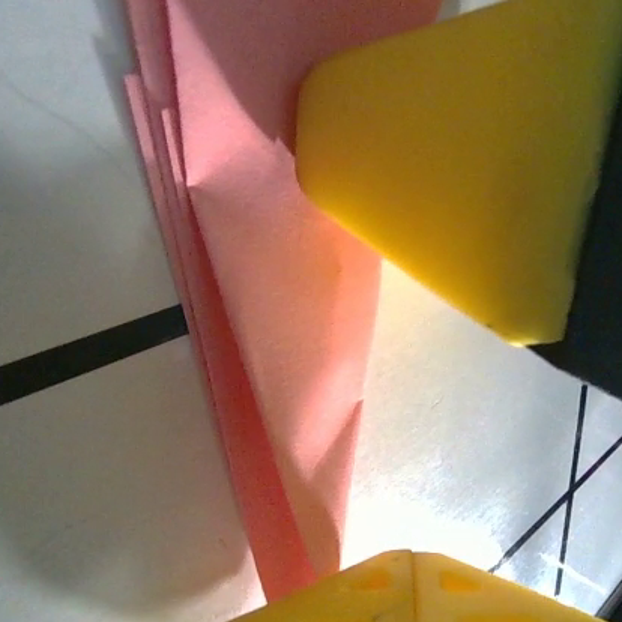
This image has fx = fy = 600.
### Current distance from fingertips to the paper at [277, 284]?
5.0 cm in a straight line.

